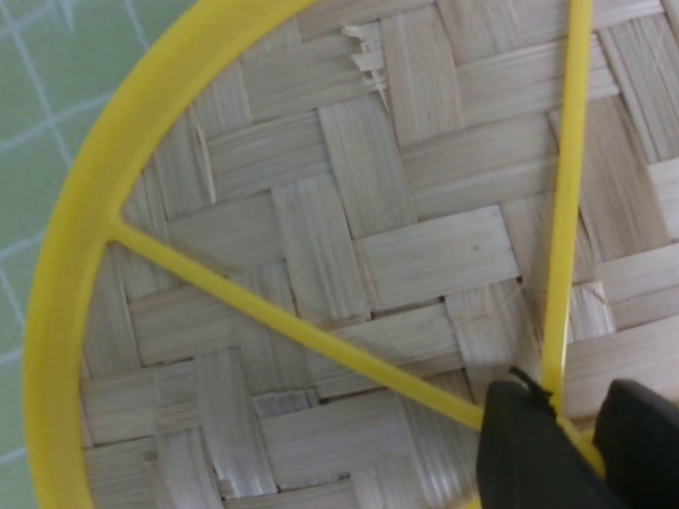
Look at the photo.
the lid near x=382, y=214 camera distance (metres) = 0.143
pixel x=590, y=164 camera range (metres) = 0.143
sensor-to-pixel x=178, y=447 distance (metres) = 0.144
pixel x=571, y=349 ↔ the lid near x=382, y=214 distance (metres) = 0.047
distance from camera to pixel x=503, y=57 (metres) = 0.144
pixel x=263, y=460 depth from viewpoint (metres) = 0.142
